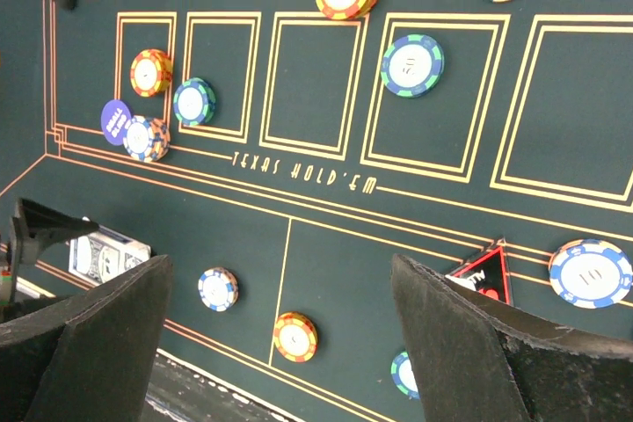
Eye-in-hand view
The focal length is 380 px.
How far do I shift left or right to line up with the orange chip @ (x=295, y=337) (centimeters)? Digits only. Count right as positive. 1.4
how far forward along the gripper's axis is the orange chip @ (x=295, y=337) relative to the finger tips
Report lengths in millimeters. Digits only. 67
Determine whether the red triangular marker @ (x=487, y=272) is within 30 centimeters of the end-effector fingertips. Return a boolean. True
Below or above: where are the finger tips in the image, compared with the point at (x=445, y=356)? Above
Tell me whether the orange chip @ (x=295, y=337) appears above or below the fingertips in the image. Below
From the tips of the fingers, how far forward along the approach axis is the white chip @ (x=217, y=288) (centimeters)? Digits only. 11.5
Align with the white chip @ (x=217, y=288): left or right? left
